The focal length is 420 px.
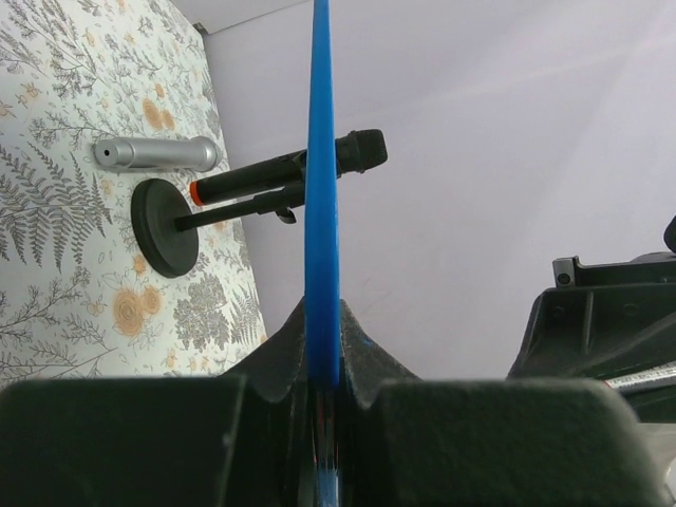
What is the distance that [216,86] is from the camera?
0.81m

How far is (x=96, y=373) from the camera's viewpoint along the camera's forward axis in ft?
1.08

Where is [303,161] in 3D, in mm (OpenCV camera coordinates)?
(-29, -109, 468)

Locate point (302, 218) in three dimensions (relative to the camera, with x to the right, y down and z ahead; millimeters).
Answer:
(-51, -74, 783)

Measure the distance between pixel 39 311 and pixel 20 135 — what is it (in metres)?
0.13

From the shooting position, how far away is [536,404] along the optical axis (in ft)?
0.11

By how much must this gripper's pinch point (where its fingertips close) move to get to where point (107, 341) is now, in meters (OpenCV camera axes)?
(-0.187, 0.053, 0.199)

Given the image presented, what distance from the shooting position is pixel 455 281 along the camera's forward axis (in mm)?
754

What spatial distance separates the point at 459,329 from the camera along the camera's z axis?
2.477 feet

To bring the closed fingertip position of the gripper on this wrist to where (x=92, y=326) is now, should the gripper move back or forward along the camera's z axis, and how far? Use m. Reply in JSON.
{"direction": "forward", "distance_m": 0.186}

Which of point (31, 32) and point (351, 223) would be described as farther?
point (351, 223)

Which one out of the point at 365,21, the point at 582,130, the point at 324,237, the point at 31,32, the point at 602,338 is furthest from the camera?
the point at 365,21

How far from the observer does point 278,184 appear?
1.592 ft

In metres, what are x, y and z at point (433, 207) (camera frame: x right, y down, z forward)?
(0.190, -0.091, 0.757)

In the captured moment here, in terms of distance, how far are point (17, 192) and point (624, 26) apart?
90.7cm

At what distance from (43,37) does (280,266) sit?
49.9cm

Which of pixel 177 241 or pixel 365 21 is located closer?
pixel 177 241

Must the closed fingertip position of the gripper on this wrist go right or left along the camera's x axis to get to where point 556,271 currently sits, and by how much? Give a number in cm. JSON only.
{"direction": "right", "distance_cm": 12.0}

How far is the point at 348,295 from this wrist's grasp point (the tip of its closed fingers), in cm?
63.6

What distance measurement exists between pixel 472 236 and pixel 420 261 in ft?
0.34

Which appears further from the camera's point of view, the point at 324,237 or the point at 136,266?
the point at 136,266

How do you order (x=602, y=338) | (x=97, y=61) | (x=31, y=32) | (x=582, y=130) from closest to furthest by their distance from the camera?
(x=602, y=338) < (x=31, y=32) < (x=97, y=61) < (x=582, y=130)

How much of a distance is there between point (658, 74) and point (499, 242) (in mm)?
385

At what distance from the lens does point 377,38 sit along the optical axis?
0.77 meters

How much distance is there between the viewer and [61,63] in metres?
0.37

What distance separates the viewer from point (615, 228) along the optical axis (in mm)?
714

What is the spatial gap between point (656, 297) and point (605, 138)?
0.67 metres
